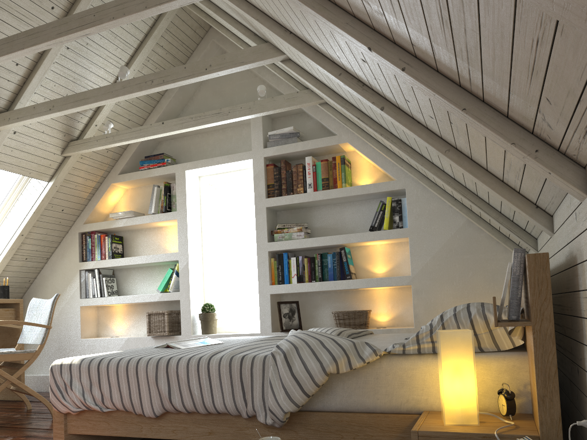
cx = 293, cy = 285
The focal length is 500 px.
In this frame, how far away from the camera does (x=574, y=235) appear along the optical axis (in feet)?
3.88

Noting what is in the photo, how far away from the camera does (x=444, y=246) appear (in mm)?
3293

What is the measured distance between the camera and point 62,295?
177 inches

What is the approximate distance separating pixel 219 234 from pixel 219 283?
42 centimetres

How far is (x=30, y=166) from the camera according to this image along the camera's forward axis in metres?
3.72

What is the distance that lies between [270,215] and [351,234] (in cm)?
68

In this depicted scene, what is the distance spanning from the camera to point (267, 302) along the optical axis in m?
3.75

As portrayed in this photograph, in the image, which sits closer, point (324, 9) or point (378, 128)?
point (324, 9)

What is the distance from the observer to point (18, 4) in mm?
2889

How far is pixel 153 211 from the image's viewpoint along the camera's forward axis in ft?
13.5

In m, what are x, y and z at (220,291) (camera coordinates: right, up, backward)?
(-0.61, -0.05, -4.25)

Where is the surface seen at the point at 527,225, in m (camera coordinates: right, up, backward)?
(0.92, 0.24, -1.98)

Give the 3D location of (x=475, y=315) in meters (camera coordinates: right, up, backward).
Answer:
(0.58, -0.09, -1.60)

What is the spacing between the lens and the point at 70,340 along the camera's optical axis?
4.44 m

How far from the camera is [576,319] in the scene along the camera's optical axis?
1226 mm

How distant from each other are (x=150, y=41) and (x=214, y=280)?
1.86m

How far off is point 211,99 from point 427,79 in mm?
3447

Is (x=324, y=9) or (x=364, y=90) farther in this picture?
(x=364, y=90)

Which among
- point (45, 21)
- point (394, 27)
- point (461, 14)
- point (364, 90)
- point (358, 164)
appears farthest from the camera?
point (358, 164)

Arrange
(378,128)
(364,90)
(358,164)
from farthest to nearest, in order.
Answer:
1. (358,164)
2. (378,128)
3. (364,90)

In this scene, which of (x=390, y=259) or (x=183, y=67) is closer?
(x=183, y=67)

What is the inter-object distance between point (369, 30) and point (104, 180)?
368 centimetres

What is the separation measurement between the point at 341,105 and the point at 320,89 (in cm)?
14
